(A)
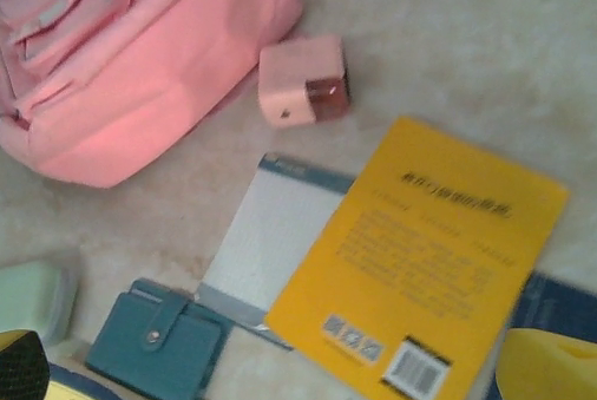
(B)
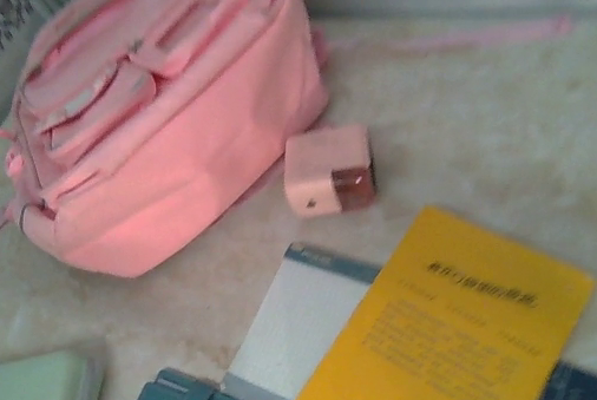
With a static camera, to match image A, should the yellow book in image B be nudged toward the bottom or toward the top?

Toward the top.

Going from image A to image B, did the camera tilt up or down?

Up.

